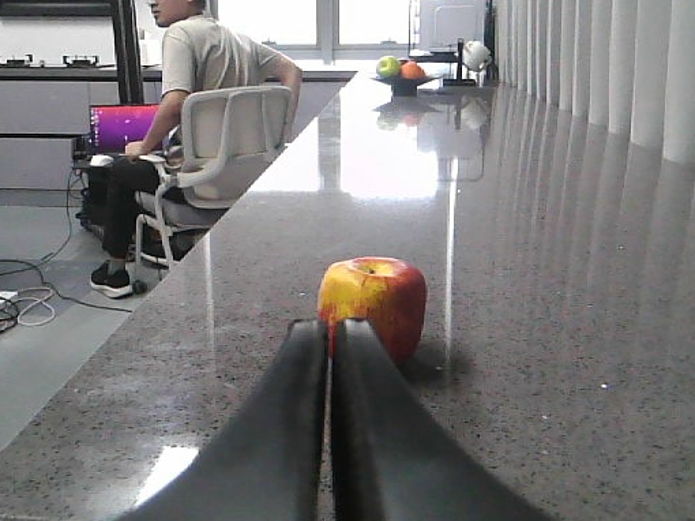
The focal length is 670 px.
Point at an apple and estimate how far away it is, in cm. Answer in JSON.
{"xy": [372, 307], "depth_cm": 39.9}
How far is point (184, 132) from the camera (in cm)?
230.4
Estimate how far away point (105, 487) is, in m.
0.32
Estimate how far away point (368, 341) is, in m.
0.12
